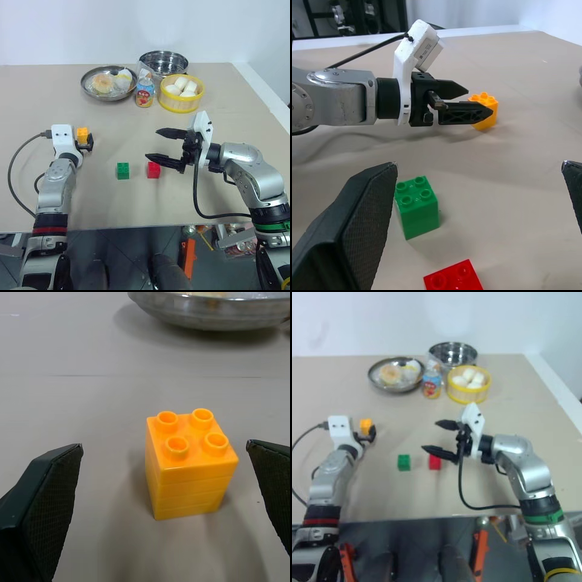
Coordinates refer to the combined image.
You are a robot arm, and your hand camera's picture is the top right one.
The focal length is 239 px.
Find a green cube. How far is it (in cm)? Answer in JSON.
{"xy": [416, 205], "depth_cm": 18.3}
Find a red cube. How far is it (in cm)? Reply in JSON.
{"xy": [455, 279], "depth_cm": 14.0}
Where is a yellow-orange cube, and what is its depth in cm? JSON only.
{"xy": [491, 119], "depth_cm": 32.8}
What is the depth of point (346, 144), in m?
0.29
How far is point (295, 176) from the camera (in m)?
0.25
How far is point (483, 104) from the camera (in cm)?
30.9
